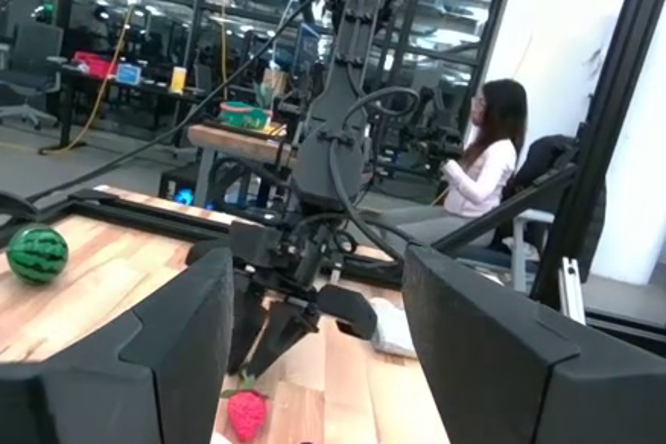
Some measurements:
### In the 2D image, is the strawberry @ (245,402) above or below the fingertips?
Below.

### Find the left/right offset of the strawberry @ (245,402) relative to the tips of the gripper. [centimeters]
Left by 3.0 cm.

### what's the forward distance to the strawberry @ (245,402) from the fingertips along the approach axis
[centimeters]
20.0 cm.

